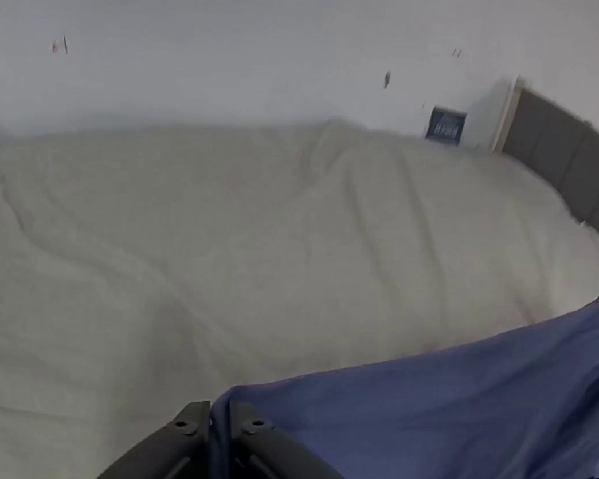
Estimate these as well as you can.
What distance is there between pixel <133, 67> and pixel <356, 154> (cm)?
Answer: Somewhere around 64.3 centimetres.
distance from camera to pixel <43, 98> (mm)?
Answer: Maybe 685 millimetres.
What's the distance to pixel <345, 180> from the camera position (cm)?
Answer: 68.5 centimetres or so.
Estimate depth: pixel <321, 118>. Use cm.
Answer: 101.0 centimetres from the camera.
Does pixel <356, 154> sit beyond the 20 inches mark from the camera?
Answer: yes
